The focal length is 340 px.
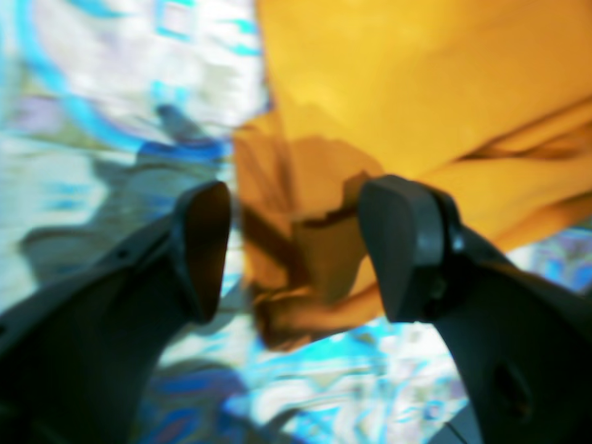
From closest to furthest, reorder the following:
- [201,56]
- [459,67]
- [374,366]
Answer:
1. [201,56]
2. [459,67]
3. [374,366]

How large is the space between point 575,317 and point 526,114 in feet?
0.487

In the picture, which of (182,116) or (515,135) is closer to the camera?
(182,116)

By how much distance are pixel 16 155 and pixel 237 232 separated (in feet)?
0.247

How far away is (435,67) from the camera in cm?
14.6

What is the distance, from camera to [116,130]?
0.116m

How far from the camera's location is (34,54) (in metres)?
0.104

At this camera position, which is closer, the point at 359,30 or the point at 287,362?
the point at 359,30

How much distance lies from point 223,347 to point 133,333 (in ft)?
0.279

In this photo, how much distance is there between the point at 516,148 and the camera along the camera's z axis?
15.7 centimetres

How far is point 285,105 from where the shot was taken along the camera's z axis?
0.132m

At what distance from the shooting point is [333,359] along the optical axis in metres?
0.179

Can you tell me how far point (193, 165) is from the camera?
0.127 meters

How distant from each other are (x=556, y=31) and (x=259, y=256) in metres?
0.184

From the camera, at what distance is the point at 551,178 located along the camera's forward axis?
0.523 ft

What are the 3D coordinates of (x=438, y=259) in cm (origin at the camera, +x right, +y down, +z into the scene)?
(3.3, 0.9, 7.7)

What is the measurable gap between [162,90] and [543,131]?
180 mm

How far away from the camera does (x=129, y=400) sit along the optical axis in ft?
0.250

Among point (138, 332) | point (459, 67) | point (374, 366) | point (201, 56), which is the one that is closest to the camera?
point (138, 332)

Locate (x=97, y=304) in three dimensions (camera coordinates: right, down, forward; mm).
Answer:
(-38, 16, 67)

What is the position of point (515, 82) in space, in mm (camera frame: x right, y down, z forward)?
(107, -68, 158)

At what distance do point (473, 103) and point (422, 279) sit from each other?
0.115 m
